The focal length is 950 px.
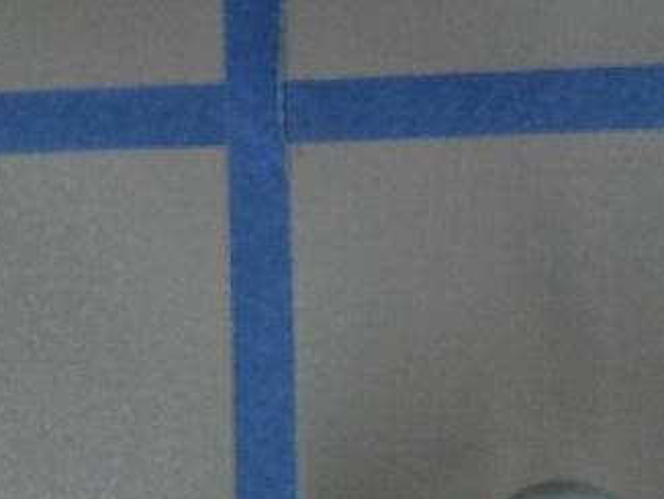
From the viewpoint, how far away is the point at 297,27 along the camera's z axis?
152 mm

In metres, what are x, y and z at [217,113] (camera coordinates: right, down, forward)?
(-0.018, -0.021, 0.153)

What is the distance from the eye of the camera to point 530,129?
14.5 centimetres

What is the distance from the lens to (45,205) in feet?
0.518

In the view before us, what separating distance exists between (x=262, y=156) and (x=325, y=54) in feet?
0.062

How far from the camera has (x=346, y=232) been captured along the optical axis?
0.150 m

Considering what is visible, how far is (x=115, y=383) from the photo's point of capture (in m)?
0.156

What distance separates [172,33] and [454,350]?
0.067 metres

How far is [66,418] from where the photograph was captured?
6.17 inches

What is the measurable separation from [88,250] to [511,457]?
7.4 cm

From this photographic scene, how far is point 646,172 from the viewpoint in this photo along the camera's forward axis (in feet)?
0.466

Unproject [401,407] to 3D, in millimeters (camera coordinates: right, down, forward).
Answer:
(11, 25, 148)

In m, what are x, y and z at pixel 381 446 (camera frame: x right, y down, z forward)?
(0.008, 0.031, 0.148)

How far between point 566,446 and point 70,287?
8.2 centimetres

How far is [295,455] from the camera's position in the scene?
15.1cm

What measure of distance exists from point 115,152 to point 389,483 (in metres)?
0.068

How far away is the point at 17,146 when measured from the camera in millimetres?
159

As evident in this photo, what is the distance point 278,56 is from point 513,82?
37mm
